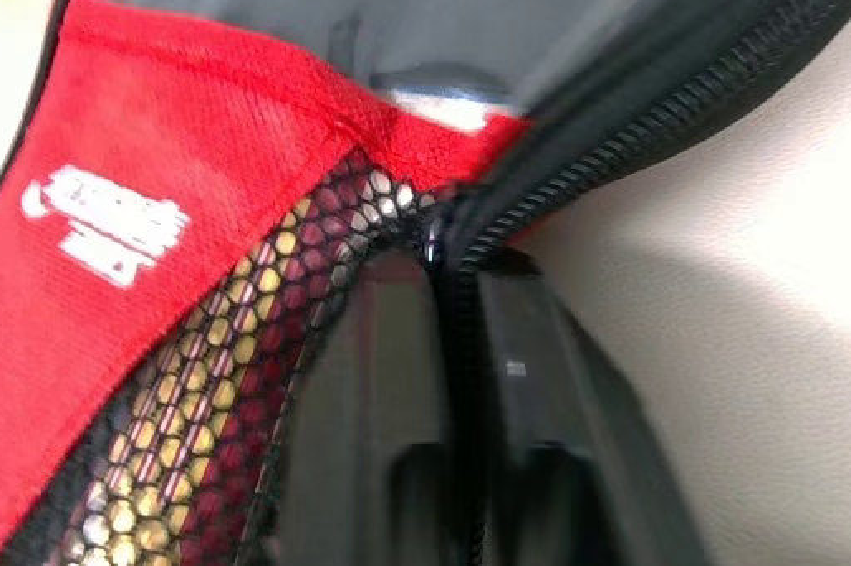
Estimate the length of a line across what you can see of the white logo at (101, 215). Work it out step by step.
Actual size ≈ 1.4 cm
Endpoints: (75, 259), (120, 185)
Apparent size = √((120 − 75)² + (259 − 185)²) = 87 px
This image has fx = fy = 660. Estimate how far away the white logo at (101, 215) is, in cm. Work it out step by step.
Depth = focal length × actual size / apparent size = 660 × 1.4 / 87 = 10.6 cm
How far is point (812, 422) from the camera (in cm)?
8.4
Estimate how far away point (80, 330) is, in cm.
10.1
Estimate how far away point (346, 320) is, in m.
0.074
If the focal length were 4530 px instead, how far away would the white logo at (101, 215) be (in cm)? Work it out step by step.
Depth = focal length × actual size / apparent size = 4530 × 1.4 / 87 = 72.9 cm
